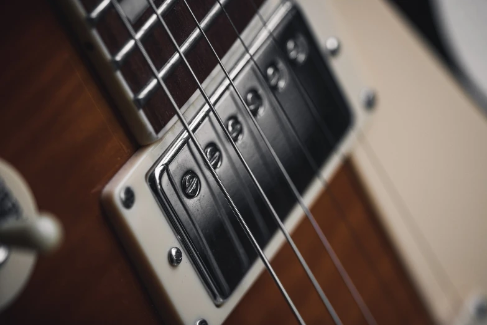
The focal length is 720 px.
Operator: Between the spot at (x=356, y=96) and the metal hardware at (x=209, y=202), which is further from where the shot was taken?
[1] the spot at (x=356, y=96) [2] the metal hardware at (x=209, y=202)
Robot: 1
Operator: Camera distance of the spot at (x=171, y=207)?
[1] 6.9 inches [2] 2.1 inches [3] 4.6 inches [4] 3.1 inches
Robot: 1
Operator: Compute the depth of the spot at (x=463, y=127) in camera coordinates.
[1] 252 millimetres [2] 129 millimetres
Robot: 1
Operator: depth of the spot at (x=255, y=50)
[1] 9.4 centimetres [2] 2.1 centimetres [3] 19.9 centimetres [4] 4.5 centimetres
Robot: 3
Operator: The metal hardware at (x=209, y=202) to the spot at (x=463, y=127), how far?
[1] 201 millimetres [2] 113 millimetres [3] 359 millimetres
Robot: 2
